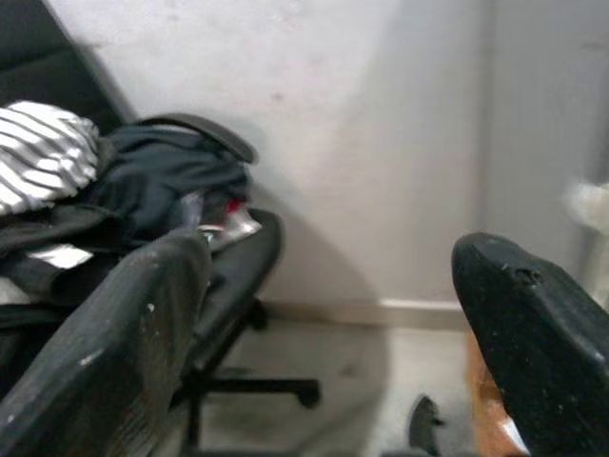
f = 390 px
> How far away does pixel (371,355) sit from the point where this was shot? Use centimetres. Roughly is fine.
approx. 101 cm
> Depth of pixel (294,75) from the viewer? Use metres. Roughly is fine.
approx. 0.80 m
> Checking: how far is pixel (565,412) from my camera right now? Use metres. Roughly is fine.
approx. 0.06 m
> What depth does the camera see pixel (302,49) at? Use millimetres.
approx. 770 mm
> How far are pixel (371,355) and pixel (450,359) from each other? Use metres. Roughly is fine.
approx. 0.20 m
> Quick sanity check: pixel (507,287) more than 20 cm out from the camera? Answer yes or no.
no
